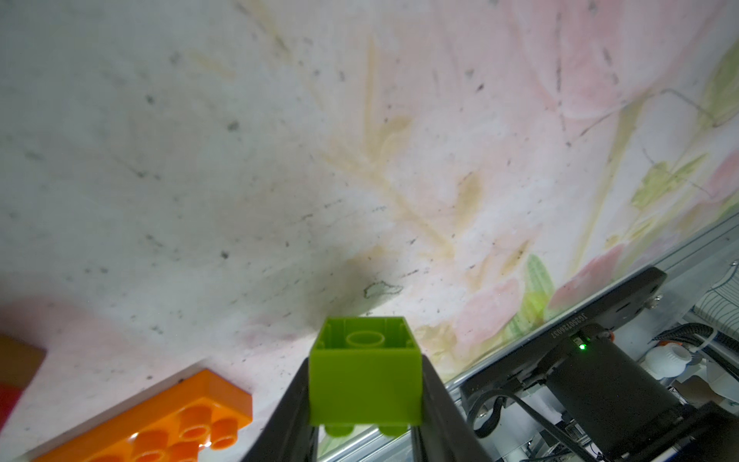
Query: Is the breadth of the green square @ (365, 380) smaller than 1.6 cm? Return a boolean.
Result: false
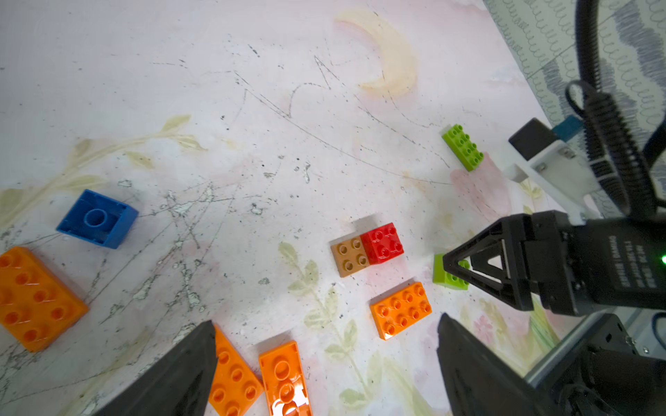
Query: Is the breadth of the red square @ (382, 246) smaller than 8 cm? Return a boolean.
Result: true
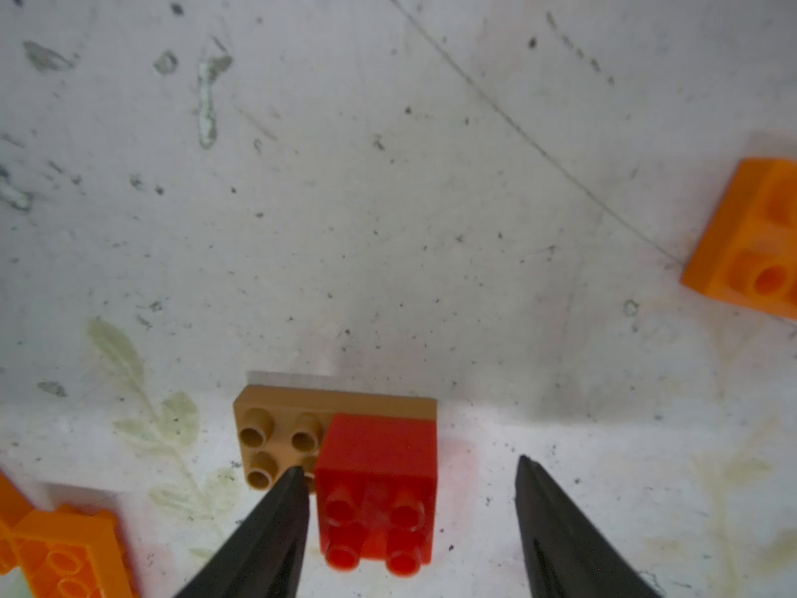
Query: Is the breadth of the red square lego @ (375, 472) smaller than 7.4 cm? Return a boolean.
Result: true
